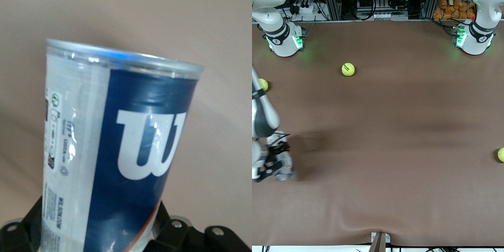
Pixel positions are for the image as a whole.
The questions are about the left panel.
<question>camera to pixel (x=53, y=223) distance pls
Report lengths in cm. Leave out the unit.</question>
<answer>10.2</answer>
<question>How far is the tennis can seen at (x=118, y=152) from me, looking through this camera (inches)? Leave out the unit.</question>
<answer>3.4</answer>
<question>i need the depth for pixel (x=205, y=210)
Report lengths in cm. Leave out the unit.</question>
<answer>25.2</answer>
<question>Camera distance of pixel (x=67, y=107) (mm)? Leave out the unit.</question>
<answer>82</answer>
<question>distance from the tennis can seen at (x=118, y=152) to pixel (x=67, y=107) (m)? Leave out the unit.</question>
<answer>0.028</answer>
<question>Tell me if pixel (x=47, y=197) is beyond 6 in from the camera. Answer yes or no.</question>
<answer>No.</answer>
